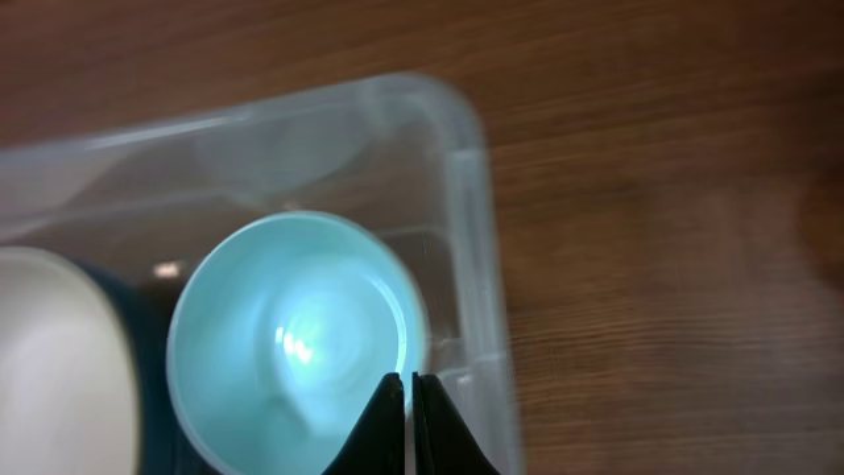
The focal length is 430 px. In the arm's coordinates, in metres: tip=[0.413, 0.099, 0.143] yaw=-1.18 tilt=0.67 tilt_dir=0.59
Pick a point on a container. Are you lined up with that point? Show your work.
Container: pixel (127, 198)
Going straight down, the gripper lands at: (461, 357)
Gap right in the picture ≈ -0.238 m
Gap up in the picture ≈ 0.106 m
Picture right, in the arm's axes = (cos(yaw), sin(yaw)) = (cos(-1.18), sin(-1.18)) = (0.381, -0.925)
Picture up, in the arm's axes = (-sin(yaw), cos(yaw)) = (0.925, 0.381)
Move = gap right × picture right + gap up × picture up = -0.238 × (0.381, -0.925) + 0.106 × (0.925, 0.381) = (0.007, 0.261) m
Target = tip + move = (0.413, 0.099) + (0.007, 0.261) = (0.420, 0.360) m
Distance to move = √(0.007² + 0.261²) = 0.261 m
Lined up (within 0.02 m)? 0.261 ≥ 0.02, so no
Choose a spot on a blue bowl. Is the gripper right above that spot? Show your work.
Blue bowl: pixel (300, 322)
Going straight down, the gripper lands at: (461, 357)
Gap right in the picture ≈ -0.087 m
Gap up in the picture ≈ 0.018 m
Picture right, in the arm's axes = (cos(yaw), sin(yaw)) = (cos(-1.18), sin(-1.18)) = (0.381, -0.925)
Picture up, in the arm's axes = (-sin(yaw), cos(yaw)) = (0.925, 0.381)
Move = gap right × picture right + gap up × picture up = -0.087 × (0.381, -0.925) + 0.018 × (0.925, 0.381) = (-0.016, 0.087) m
Target = tip + move = (0.413, 0.099) + (-0.016, 0.087) = (0.397, 0.186) m
Distance to move = √((-0.016)² + 0.087²) = 0.088 m
Lined up (within 0.02 m)? 0.088 ≥ 0.02, so no
